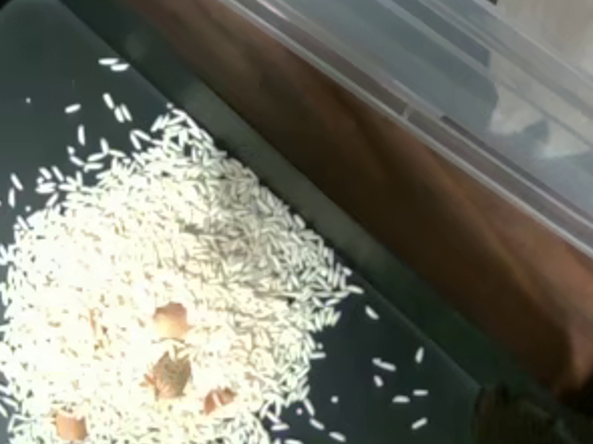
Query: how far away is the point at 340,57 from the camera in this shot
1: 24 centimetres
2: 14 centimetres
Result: 1
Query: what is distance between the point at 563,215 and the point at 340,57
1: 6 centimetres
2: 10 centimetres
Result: 2
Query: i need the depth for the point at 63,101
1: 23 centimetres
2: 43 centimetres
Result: 1
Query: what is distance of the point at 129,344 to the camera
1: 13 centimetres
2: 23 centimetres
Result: 2
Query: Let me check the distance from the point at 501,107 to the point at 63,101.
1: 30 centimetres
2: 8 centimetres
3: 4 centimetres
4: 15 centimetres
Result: 4
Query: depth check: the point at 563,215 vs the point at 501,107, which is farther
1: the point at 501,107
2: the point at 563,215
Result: 2
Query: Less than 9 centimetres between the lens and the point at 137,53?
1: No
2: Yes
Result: 1
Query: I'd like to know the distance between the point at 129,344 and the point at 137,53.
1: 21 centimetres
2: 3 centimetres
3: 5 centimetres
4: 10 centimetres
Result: 4
